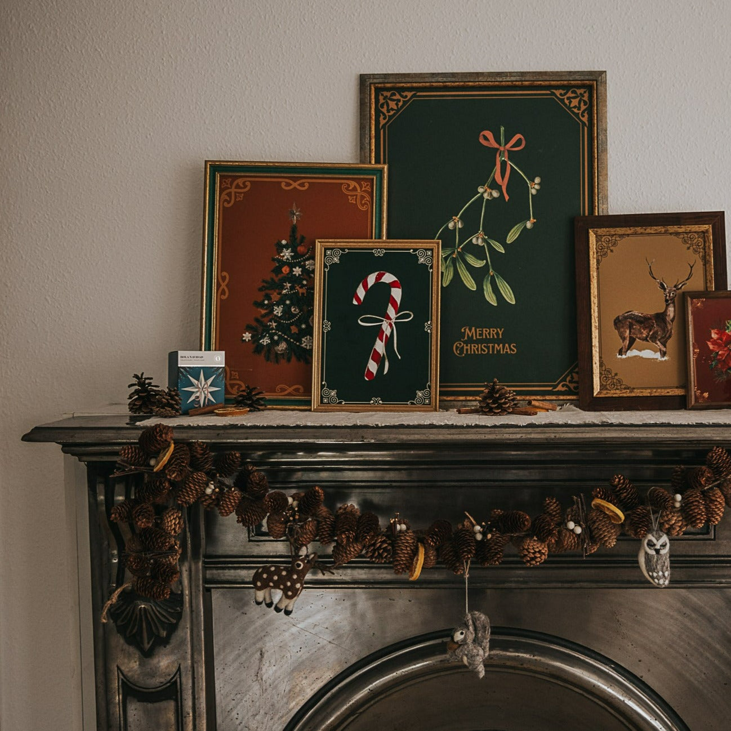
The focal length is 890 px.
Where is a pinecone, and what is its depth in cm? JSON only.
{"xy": [404, 551], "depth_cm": 108.1}
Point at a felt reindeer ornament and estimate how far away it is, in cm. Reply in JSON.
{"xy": [282, 582], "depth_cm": 108.7}
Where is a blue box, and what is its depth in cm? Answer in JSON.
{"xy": [197, 377], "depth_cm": 116.1}
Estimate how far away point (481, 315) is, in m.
1.236
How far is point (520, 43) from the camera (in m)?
1.238
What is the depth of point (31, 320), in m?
1.271
